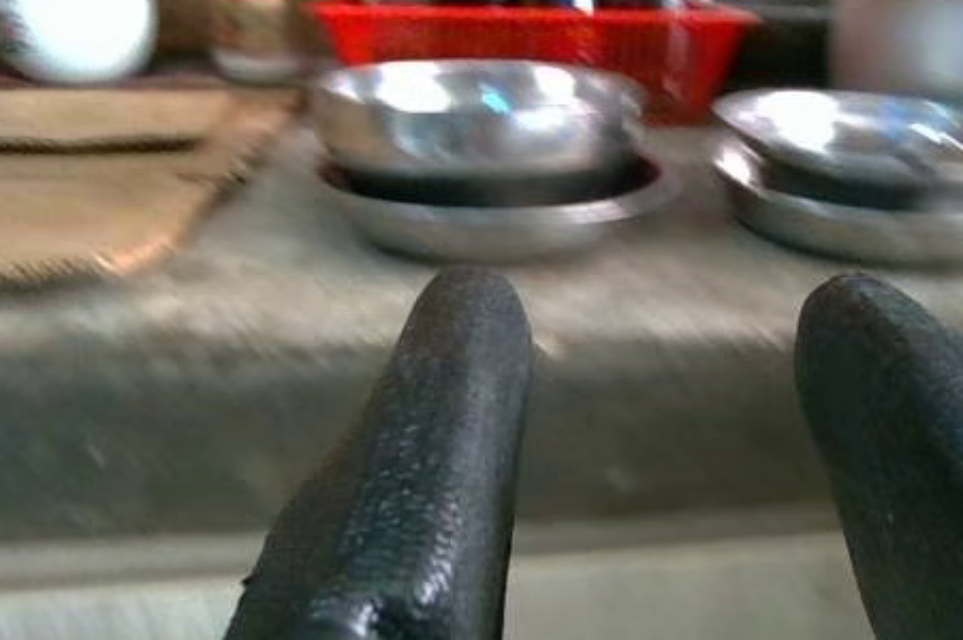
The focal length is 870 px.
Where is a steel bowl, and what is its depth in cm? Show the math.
Pixel: (419, 122)
Endpoints: (314, 122), (639, 122)
Apparent span = 639 − 314 = 325 px
Real span ≈ 14.2 cm
Depth = focal length × real span ÷ apparent span = 870 × 14.2 ÷ 325 = 38.0 cm
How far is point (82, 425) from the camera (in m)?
0.285
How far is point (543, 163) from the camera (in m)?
0.355
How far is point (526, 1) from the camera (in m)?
0.651
